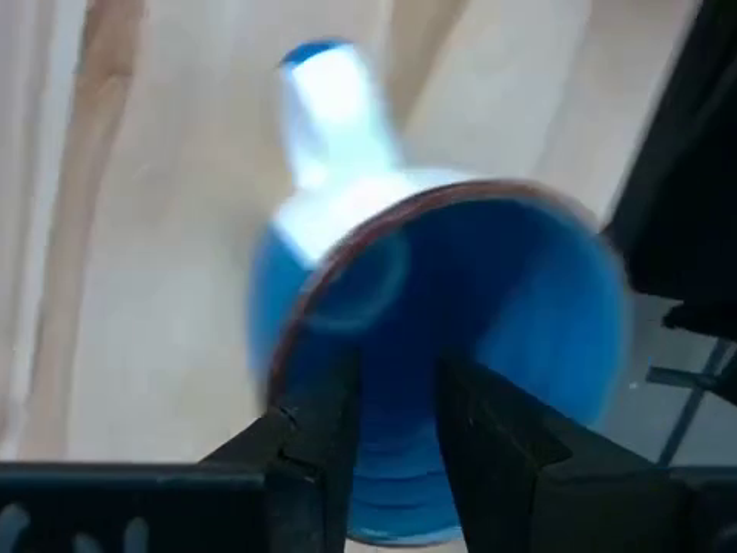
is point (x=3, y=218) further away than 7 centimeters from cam Yes
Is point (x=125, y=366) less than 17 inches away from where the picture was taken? Yes
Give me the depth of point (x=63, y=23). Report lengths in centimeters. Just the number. 14.8
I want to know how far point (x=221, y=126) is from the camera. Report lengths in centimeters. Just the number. 17.2
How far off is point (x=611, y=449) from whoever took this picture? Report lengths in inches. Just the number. 2.5
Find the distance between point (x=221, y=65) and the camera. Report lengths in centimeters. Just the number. 16.6
